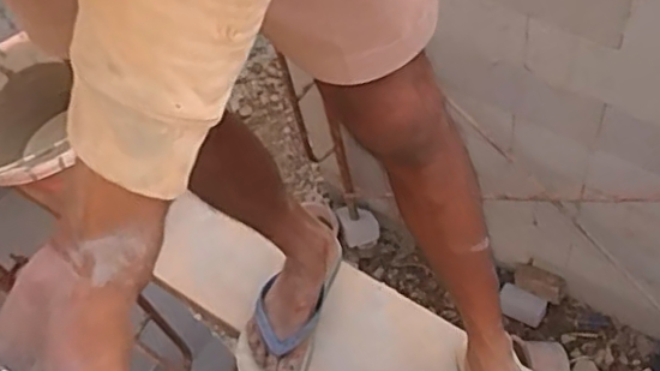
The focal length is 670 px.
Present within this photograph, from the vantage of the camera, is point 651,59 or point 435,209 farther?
point 651,59

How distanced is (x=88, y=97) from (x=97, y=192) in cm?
5.2

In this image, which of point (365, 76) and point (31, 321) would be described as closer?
point (31, 321)

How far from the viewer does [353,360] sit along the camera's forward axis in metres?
0.958

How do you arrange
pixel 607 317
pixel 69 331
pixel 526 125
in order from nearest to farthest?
1. pixel 69 331
2. pixel 526 125
3. pixel 607 317

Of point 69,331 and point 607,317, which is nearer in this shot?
point 69,331

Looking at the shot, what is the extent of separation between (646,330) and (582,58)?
45.45 inches

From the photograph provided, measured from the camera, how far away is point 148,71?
34.6cm

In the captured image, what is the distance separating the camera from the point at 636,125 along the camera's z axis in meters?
1.723

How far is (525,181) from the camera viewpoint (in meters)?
2.120

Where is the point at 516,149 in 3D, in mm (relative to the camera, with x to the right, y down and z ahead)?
(596, -115, 2088)

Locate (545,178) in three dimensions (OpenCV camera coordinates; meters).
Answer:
(0.685, -0.025, 2.063)

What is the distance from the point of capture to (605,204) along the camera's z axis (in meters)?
2.019

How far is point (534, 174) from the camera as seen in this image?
208.5 centimetres

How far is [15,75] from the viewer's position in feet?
3.920

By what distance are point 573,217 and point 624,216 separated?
6.53 inches

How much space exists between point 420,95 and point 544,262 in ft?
6.840

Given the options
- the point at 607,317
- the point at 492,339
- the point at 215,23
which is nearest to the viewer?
the point at 215,23

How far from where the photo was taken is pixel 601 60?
5.515 ft

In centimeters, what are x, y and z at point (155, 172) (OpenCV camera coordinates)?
(-8.7, -0.5, 37.0)

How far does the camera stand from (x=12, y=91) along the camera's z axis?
1196 millimetres

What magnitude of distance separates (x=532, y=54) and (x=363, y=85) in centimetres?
140.7

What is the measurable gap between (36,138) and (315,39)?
2.634 feet
